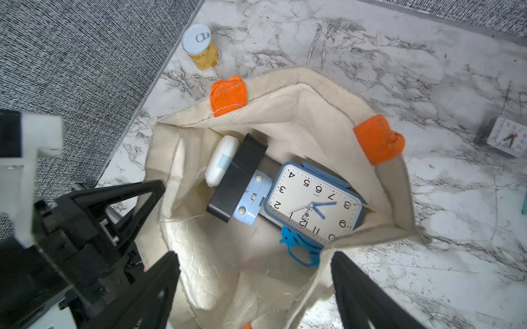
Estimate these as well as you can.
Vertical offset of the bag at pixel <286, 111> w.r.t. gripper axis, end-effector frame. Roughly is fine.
up 0.04 m
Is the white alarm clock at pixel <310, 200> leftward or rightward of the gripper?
right
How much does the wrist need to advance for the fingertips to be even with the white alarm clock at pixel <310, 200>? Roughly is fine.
0.18 m
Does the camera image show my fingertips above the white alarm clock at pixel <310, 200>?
no
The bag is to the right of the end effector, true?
yes
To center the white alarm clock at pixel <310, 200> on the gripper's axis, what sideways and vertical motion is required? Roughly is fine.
right 0.08 m, then down 0.10 m
